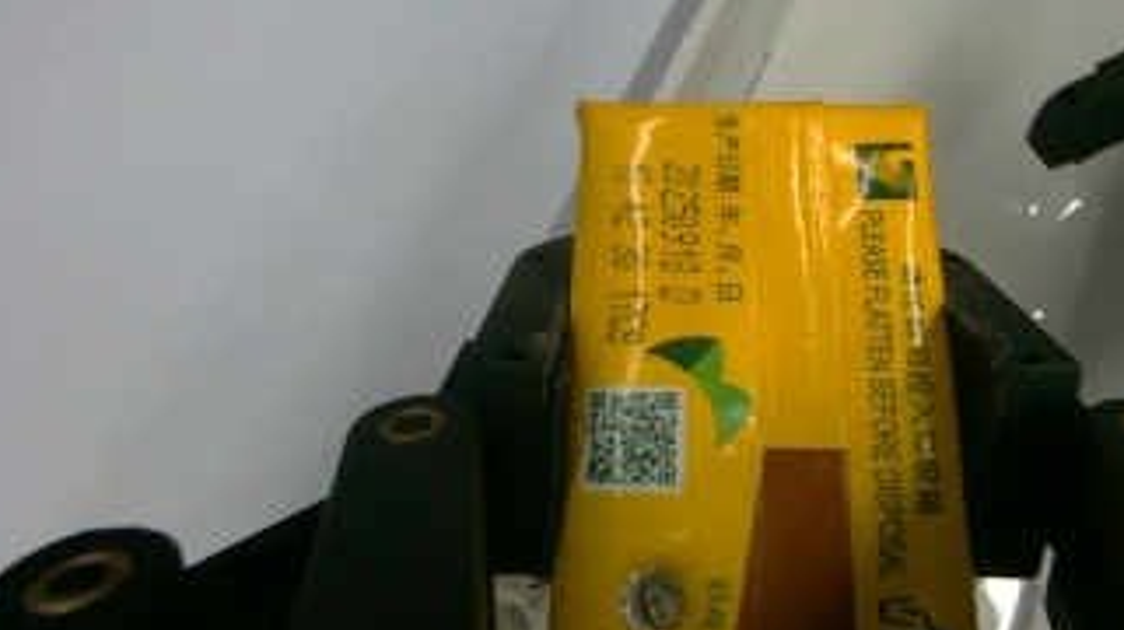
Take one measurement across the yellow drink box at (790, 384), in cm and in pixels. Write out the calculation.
True span: about 3.9 cm
Edge pixels: (576, 384), (950, 384)
Span in pixels = 950 - 576 = 374 px
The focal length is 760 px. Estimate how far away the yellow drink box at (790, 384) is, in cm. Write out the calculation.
Distance = focal length * true span / span in pixels = 760 * 3.9 / 374 = 7.9 cm
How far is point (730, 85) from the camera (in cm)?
23.8
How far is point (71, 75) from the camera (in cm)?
24.1
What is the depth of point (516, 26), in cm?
25.3
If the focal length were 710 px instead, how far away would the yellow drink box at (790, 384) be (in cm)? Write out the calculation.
Distance = focal length * true span / span in pixels = 710 * 3.9 / 374 = 7.4 cm
